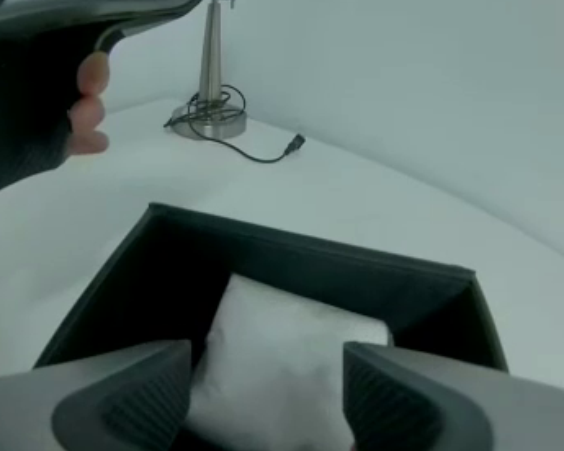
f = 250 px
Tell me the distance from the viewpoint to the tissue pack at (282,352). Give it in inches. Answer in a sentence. Looking through the camera, the tissue pack at (282,352) is about 4.5in away.
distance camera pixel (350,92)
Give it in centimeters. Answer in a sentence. Pixel (350,92) lies at roughly 42.2cm from the camera.
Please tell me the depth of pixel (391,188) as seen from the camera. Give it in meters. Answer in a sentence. Looking through the camera, pixel (391,188) is about 0.379m away.
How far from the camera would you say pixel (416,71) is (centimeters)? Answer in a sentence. The estimated depth of pixel (416,71) from the camera is 34.7cm.
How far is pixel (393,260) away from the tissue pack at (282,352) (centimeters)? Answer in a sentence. A string stretched from pixel (393,260) to the tissue pack at (282,352) would measure 7.3cm.
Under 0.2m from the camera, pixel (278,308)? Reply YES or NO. YES
